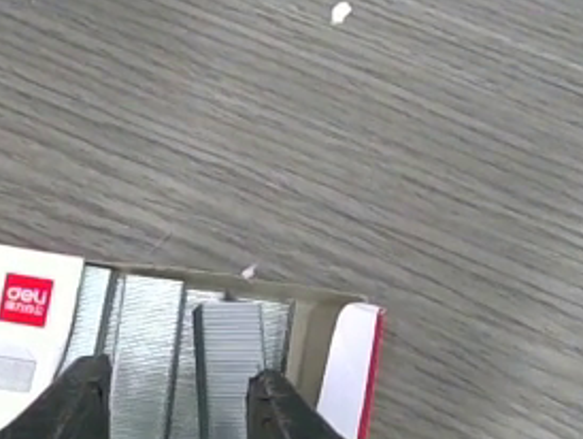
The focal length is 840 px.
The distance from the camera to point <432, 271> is 180 millimeters.
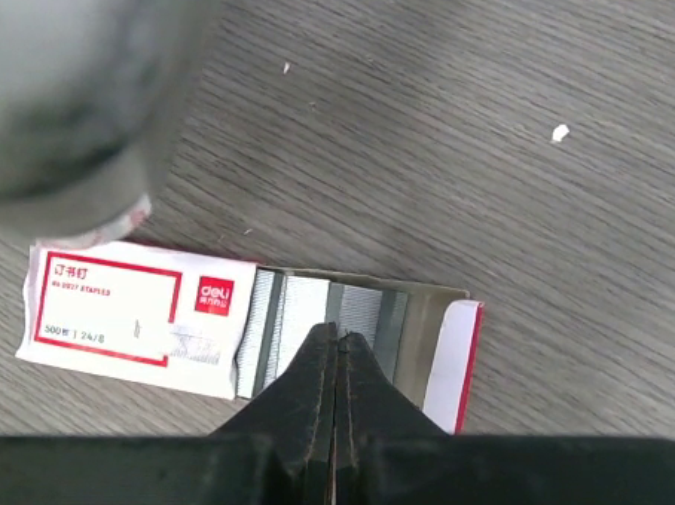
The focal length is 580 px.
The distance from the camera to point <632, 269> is 153 millimeters.
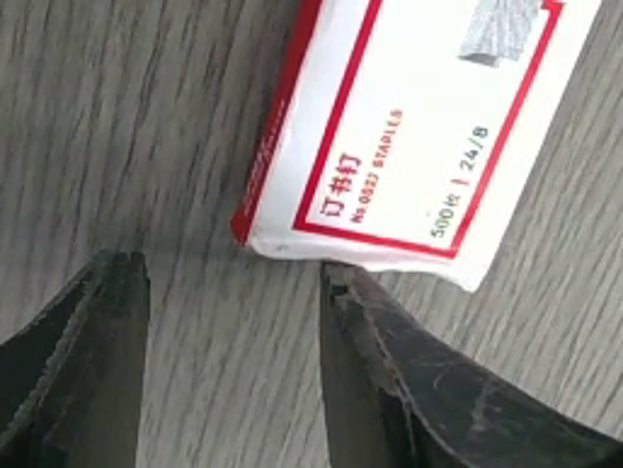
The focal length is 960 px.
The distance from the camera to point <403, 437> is 82 millimeters.
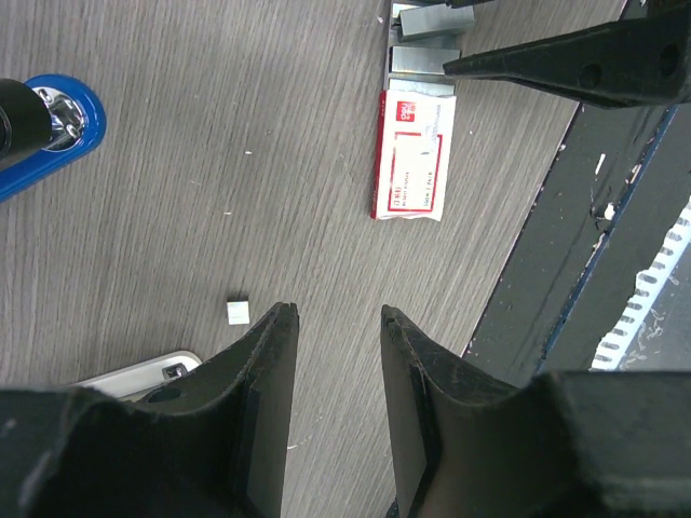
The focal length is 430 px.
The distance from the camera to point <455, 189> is 250 millimeters.
